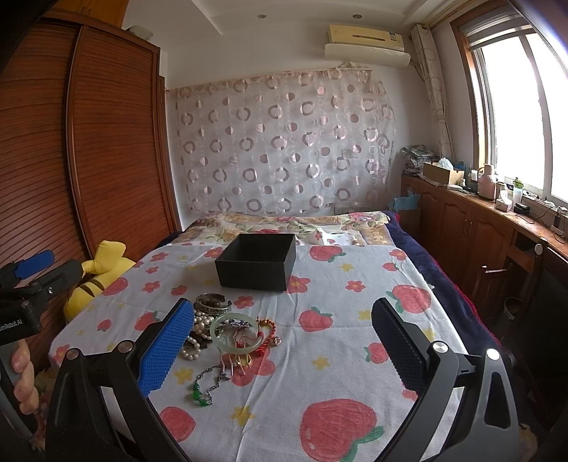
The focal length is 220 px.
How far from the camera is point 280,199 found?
224.7 centimetres

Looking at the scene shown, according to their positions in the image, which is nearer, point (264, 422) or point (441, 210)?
point (264, 422)

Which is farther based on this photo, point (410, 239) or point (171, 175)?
point (171, 175)

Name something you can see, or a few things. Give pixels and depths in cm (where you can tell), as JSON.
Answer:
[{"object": "open black box", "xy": [256, 261]}, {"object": "silver bangle", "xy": [212, 302]}, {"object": "wooden cabinet", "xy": [462, 220], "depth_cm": 111.4}, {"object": "pale jade bangle", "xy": [233, 332]}, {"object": "green-stone necklace", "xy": [202, 391]}, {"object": "red cord bracelet", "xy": [266, 329]}]

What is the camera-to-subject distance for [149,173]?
113.8 centimetres

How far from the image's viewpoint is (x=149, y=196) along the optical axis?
115.5 centimetres

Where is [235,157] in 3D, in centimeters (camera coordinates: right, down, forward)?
(-49.0, -84.0, 210.0)

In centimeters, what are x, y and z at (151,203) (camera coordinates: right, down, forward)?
(-82.0, -22.3, 117.1)

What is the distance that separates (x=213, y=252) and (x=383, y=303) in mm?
493

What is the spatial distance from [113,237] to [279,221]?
42.08 inches

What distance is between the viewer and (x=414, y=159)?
1773 millimetres

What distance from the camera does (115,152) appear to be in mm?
812

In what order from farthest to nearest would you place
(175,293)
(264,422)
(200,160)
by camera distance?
(200,160), (175,293), (264,422)

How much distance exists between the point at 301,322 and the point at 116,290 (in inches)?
16.35

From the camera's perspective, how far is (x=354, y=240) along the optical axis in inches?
45.46

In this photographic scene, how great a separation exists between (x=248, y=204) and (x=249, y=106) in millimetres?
1050

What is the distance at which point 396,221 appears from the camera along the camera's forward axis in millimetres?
1351

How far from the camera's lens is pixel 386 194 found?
2.098 meters
